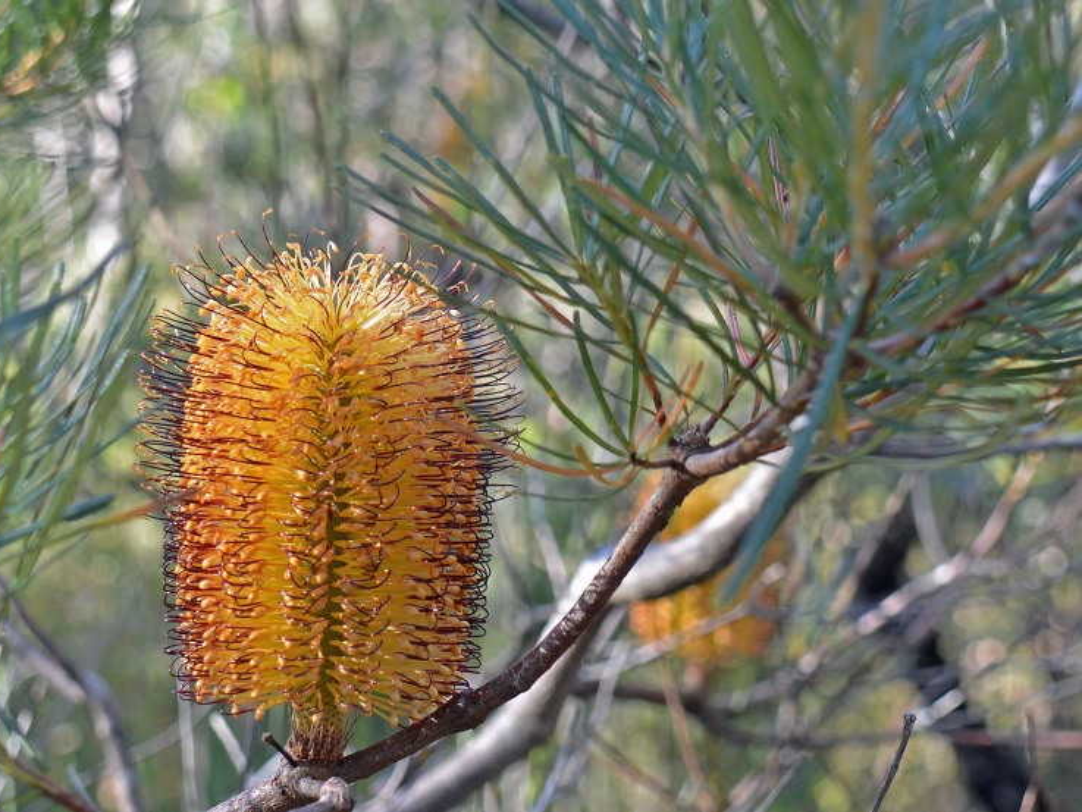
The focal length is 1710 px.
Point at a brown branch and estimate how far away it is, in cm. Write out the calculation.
Position in the image: (516, 674)
Edges: (212, 811), (705, 445)
Apparent span = sqrt((705 - 212)^2 + (811 - 445)^2) = 614 px
Real span ≈ 17.5 cm
Depth = focal length * real span / apparent span = 1710 * 17.5 / 614 = 48.7 cm
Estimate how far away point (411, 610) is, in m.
0.52
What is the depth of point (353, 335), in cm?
52.0
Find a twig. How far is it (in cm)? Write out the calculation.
Position in the image: (894, 761)
Edges: (875, 811), (913, 714)
Apparent span = sqrt((913 - 875)^2 + (811 - 714)^2) = 104 px
Real span ≈ 3.0 cm
Depth = focal length * real span / apparent span = 1710 * 3.0 / 104 = 49.3 cm
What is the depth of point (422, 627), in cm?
51.3
